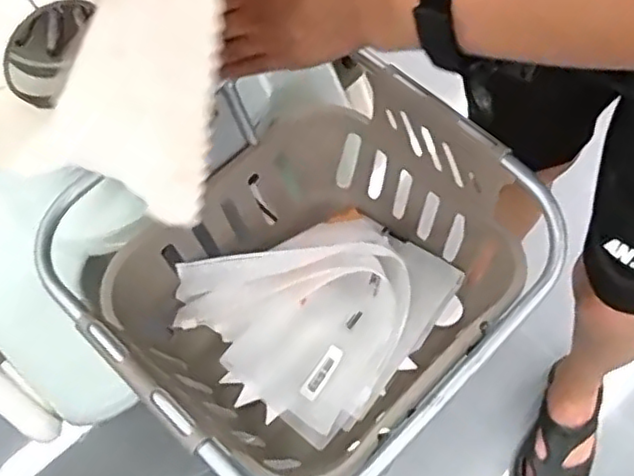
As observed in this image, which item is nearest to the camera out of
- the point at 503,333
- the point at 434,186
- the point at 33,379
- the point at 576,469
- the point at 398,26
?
the point at 398,26

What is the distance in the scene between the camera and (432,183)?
0.561 meters

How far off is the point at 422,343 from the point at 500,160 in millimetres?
172

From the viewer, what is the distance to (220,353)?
0.578 m

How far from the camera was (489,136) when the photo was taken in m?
0.485

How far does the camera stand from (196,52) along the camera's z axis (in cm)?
33.9

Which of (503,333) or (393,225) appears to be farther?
(393,225)

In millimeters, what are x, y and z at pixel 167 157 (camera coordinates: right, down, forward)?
(-86, -46, 380)

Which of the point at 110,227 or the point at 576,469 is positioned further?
the point at 576,469

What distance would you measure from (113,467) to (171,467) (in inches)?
3.32

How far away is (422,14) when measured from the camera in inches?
14.00

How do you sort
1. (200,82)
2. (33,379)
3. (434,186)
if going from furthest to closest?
(33,379) > (434,186) > (200,82)

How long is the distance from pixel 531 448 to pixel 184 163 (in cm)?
77.4

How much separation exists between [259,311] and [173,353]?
81mm

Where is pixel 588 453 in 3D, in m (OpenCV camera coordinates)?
(0.392, 0.311, 0.953)

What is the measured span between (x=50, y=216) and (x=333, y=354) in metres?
0.250

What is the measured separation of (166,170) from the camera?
38.2 centimetres

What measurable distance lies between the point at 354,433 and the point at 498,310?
6.01 inches

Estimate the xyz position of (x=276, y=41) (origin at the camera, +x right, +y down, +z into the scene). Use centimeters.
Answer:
(-2.8, -13.6, 45.7)

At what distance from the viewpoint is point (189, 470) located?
3.233 ft

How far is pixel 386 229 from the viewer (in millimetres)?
623

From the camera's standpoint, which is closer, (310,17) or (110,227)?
(310,17)

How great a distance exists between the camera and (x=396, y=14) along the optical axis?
0.387m
